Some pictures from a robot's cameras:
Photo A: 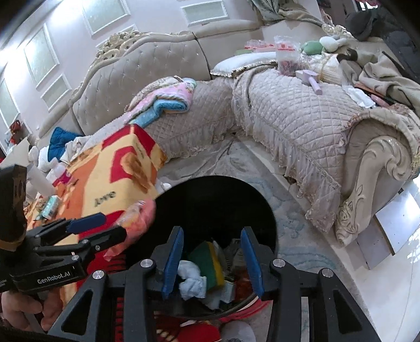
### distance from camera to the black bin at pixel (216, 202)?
26.6 cm

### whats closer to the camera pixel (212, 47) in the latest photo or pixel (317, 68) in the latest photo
pixel (317, 68) in the latest photo

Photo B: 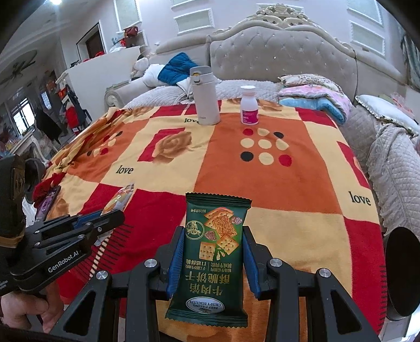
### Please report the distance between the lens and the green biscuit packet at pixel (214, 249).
9.9 cm

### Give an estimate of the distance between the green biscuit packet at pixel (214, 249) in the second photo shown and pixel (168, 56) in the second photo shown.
214.1 cm

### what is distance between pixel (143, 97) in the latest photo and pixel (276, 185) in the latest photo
152.8 cm

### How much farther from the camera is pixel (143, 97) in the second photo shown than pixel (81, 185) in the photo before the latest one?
104.3 cm

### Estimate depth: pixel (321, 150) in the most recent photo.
31.9 cm

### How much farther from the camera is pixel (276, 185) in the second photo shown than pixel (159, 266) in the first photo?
19.7 cm

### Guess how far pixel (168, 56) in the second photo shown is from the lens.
161.3 cm

